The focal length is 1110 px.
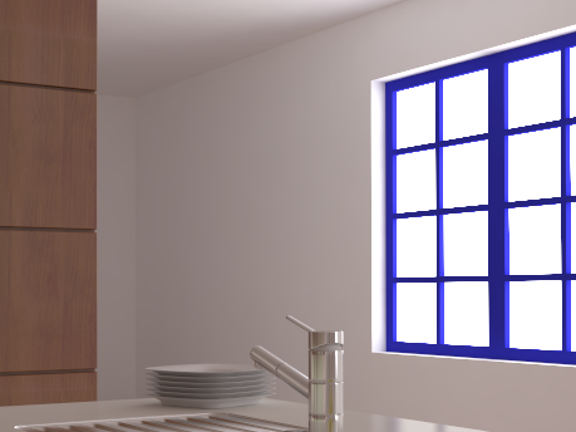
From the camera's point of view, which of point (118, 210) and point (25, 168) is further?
point (118, 210)

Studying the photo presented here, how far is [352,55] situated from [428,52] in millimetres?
655

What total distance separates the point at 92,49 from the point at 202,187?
168 inches

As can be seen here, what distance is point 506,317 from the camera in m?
5.12

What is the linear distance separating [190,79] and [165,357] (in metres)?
1.96

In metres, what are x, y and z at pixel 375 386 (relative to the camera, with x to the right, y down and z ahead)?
(0.46, 0.89, 5.78)

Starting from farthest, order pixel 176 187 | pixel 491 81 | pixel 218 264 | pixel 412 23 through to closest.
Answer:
pixel 176 187, pixel 218 264, pixel 412 23, pixel 491 81

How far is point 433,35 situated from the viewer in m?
5.49

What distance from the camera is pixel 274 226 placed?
22.0 ft

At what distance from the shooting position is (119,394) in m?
8.25

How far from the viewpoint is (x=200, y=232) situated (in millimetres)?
7515

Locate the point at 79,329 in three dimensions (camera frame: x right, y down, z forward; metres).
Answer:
(-0.59, 0.32, 3.16)

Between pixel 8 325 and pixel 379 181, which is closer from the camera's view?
pixel 8 325

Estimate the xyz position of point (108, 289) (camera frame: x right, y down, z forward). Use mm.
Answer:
(-1333, 547, 8266)

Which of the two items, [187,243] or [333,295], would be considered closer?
[333,295]

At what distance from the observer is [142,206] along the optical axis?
8.31 m

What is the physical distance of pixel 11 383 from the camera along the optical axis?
3.05m

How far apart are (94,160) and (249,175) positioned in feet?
12.4

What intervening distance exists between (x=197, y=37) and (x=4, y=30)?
3433 millimetres

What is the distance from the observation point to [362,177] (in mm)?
5956

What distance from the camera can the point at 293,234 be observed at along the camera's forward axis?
6.52m

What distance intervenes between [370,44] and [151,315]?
309 centimetres

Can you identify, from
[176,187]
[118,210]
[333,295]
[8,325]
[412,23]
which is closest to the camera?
[8,325]
